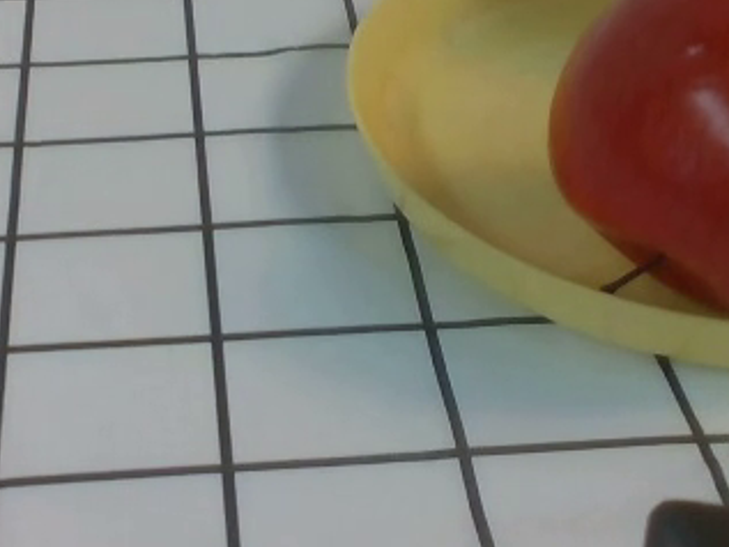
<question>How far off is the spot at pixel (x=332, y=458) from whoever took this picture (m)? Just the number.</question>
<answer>0.274</answer>
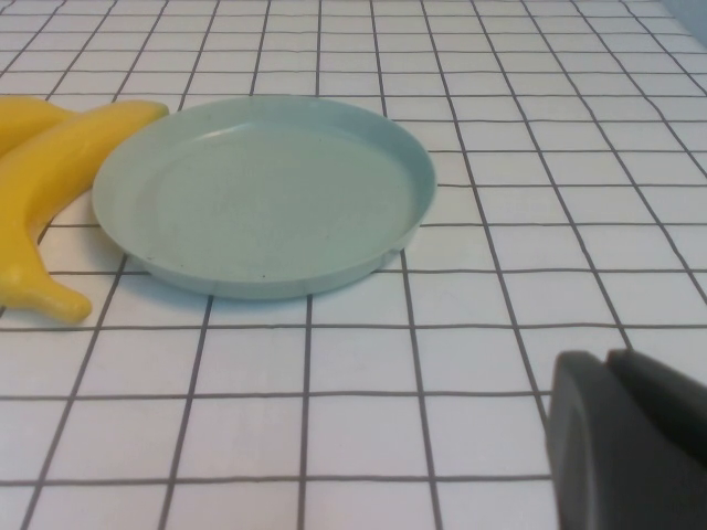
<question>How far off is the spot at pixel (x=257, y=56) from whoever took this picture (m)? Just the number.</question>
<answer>0.562</answer>
